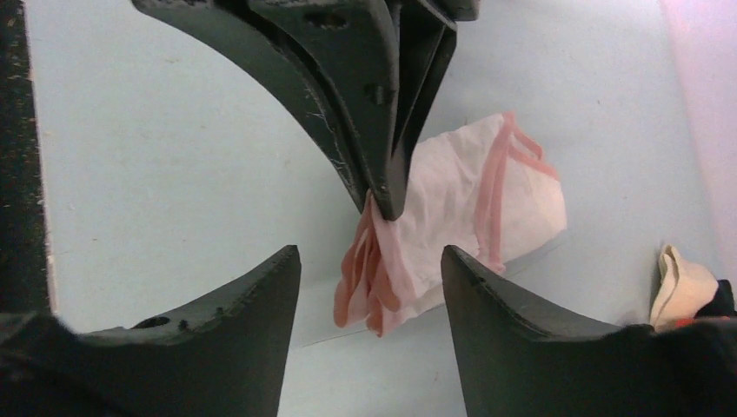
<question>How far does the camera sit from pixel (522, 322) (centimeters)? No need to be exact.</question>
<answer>I'd estimate 7 cm.</answer>
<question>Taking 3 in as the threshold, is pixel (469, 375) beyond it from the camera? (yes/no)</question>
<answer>Yes.</answer>
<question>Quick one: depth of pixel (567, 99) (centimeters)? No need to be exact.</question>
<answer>It's about 36 cm away.</answer>
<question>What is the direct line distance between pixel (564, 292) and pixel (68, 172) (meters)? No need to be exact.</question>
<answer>About 0.33 m, straight-line.</answer>
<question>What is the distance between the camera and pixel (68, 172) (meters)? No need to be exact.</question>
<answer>About 0.15 m from the camera.</answer>
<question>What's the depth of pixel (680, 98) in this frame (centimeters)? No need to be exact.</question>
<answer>It's about 52 cm away.</answer>
